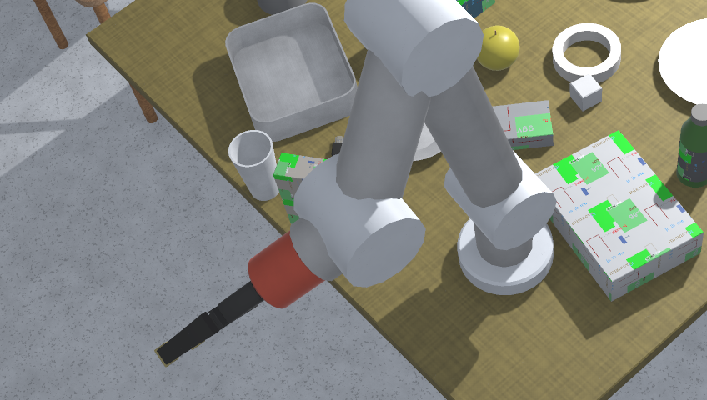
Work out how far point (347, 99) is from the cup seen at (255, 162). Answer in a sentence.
Taking depth into account, point (347, 99) and the cup seen at (255, 162) are 0.6 feet apart.
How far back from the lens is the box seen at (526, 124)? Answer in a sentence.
The camera is separated from the box seen at (526, 124) by 6.5 feet.
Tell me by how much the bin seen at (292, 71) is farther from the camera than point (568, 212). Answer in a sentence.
Relative to point (568, 212), the bin seen at (292, 71) is further back by 1.0 feet.
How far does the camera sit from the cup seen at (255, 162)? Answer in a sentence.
From where the picture was taken, the cup seen at (255, 162) is about 6.6 feet away.
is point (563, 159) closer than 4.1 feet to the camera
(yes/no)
No.
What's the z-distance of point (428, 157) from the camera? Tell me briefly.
In camera coordinates, point (428, 157) has a depth of 6.6 feet.
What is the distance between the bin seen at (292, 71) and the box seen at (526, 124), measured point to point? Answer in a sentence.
The straight-line distance between the bin seen at (292, 71) and the box seen at (526, 124) is 1.4 feet.
